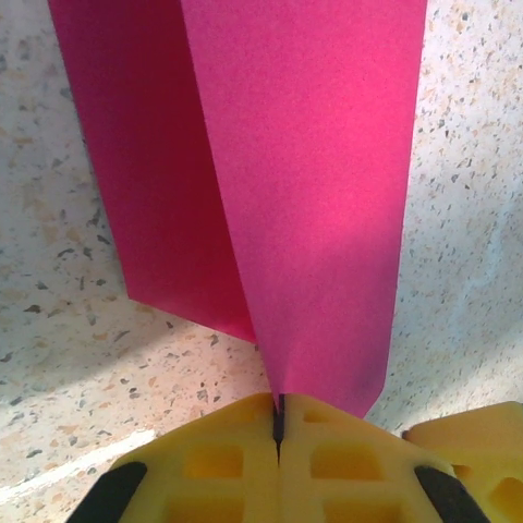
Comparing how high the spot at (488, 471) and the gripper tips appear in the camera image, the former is lower.
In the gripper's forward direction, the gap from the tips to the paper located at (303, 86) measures 1.6 cm.
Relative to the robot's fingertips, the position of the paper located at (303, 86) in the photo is higher.
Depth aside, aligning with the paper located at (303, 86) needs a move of 0.4 cm to the right and 6.6 cm up.
